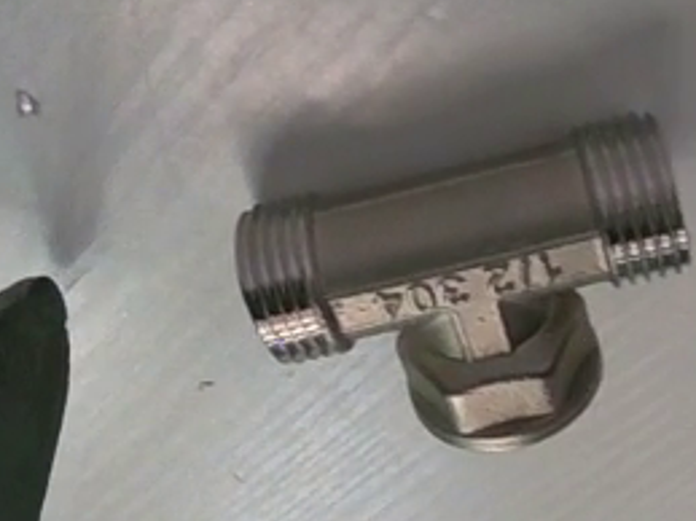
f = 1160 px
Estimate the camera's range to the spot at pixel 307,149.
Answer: about 142 mm
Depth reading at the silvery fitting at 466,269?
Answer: about 138 mm
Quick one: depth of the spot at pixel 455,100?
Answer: about 137 mm
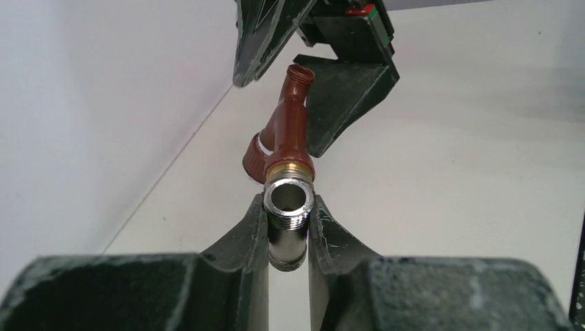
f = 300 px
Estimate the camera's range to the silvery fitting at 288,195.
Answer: about 138 mm
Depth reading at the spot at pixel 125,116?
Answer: about 624 mm
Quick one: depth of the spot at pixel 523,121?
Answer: about 404 mm
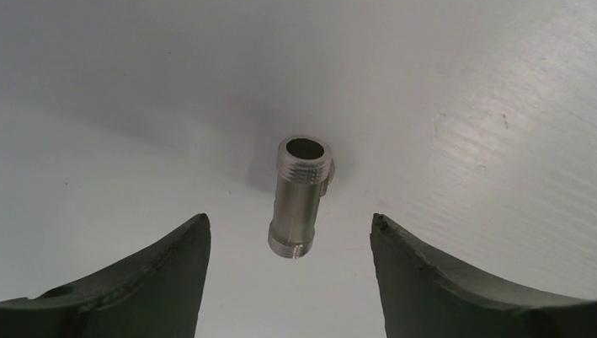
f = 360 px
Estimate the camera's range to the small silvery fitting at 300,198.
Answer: about 138 mm
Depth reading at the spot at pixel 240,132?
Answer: about 162 mm
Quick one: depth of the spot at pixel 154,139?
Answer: about 171 mm
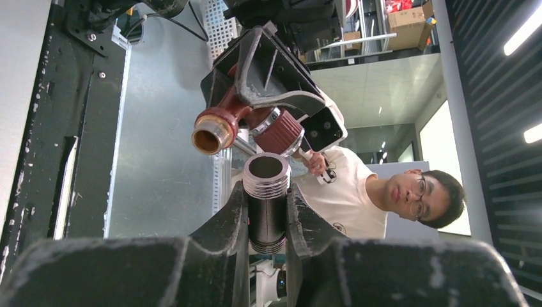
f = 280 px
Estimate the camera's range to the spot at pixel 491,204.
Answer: about 3502 mm
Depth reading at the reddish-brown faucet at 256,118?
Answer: about 210 mm
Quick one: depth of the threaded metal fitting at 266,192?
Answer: about 114 mm
